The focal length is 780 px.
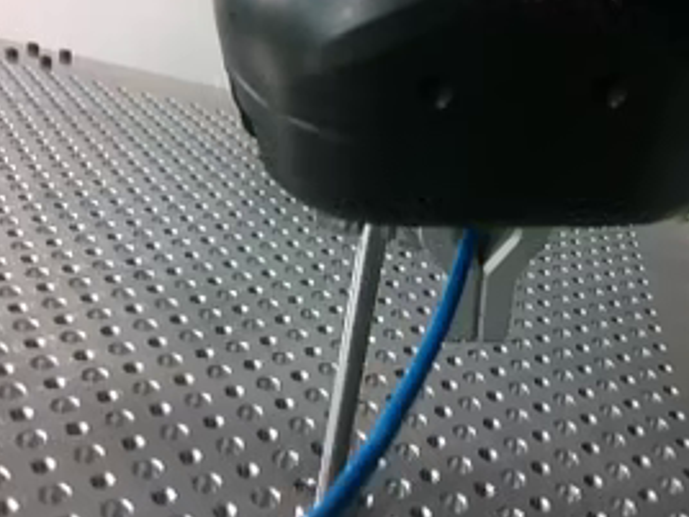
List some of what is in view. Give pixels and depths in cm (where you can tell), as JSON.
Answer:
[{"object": "thin metal post", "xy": [343, 363], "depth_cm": 22.4}, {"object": "blue cable", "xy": [407, 397]}]

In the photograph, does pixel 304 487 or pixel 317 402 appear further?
pixel 317 402

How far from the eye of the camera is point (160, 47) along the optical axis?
116.5 centimetres

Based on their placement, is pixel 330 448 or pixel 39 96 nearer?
pixel 330 448

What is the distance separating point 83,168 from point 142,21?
748mm

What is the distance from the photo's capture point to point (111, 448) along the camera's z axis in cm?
26.7

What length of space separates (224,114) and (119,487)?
1.363 ft

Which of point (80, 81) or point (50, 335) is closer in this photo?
point (50, 335)

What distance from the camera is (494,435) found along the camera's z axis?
0.298 metres

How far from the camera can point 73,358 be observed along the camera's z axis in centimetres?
31.1

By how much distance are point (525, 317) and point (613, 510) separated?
13.5 centimetres

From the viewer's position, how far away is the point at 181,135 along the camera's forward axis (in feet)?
1.858

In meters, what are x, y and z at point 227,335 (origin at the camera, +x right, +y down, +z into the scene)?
(-0.050, 0.033, 0.339)

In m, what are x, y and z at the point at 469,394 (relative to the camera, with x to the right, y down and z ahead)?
(0.052, 0.057, 0.321)

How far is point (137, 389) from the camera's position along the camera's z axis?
30.1 centimetres

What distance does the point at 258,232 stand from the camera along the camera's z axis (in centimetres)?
43.9

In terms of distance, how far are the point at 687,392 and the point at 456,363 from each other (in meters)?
0.109

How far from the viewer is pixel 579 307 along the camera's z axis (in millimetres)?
411
